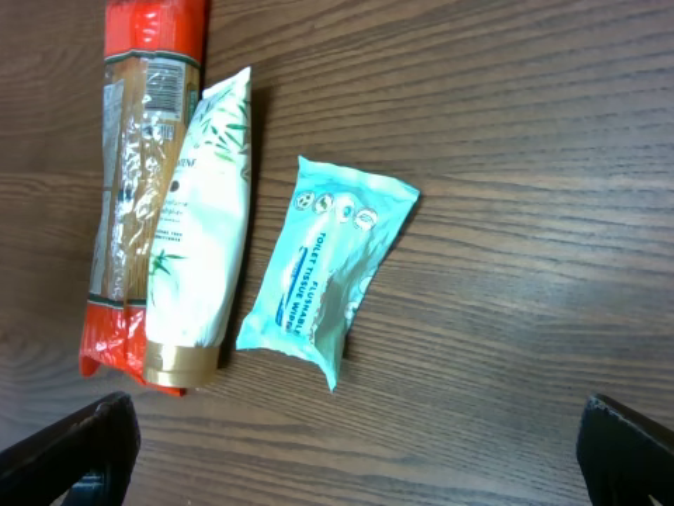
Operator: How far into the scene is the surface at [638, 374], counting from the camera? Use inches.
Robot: 8.3 in.
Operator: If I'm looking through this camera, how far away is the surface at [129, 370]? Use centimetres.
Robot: 33.2 cm.
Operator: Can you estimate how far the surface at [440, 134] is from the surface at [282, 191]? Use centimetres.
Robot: 11.4 cm.
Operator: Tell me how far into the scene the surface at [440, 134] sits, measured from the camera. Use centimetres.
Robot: 26.4 cm.
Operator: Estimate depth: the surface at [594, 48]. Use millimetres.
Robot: 228 mm.
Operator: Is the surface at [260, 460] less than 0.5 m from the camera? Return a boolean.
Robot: True
